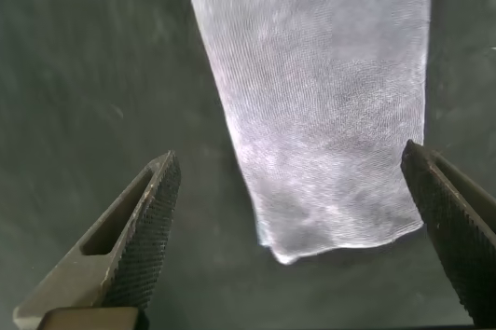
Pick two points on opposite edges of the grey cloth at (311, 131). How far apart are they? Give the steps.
Real size ≈ 11.6 cm
Endpoints: (230, 131), (422, 131)
Size in the image = 422 - 230 = 192 px
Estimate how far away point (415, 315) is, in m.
0.260
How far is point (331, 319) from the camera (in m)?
0.245
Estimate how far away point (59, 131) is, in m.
0.166
